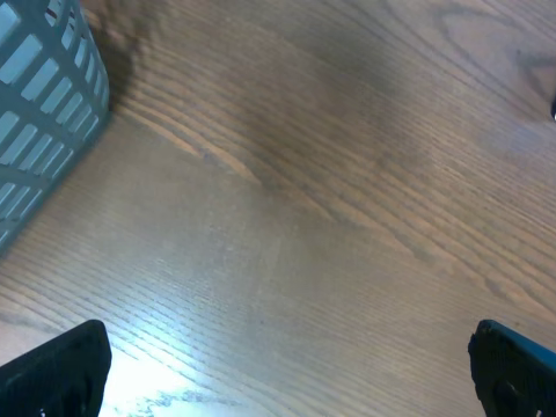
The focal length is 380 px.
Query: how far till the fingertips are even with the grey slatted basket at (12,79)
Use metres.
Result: Approximately 0.111 m
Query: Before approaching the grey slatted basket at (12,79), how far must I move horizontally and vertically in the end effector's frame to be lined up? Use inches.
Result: Left: 5.0 in, up: 2.0 in
